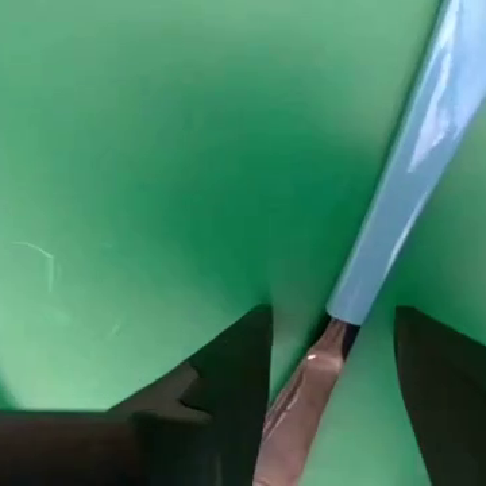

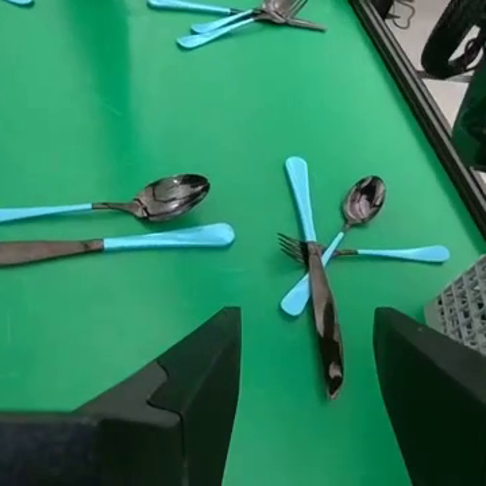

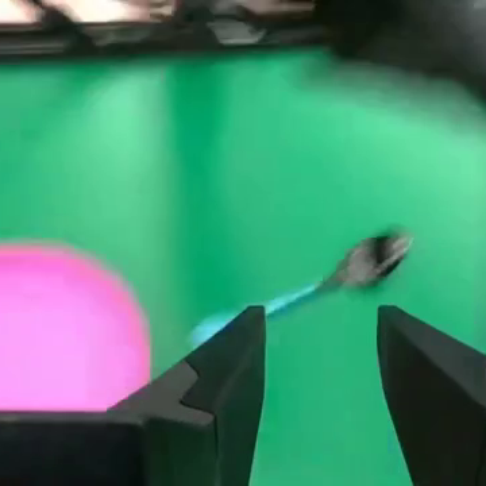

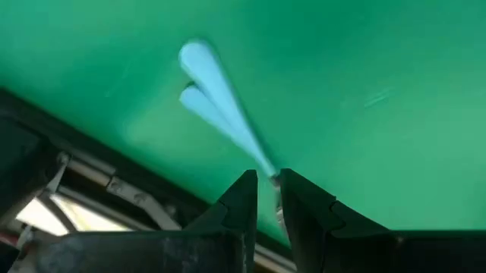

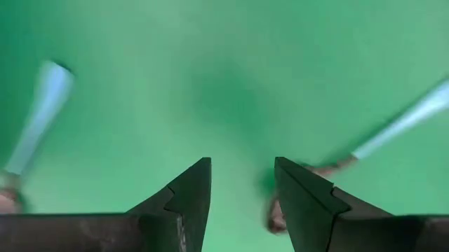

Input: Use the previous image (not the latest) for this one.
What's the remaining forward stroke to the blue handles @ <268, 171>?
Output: 7.1 centimeters
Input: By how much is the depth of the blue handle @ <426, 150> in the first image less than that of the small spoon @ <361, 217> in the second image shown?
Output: 30.8 centimeters
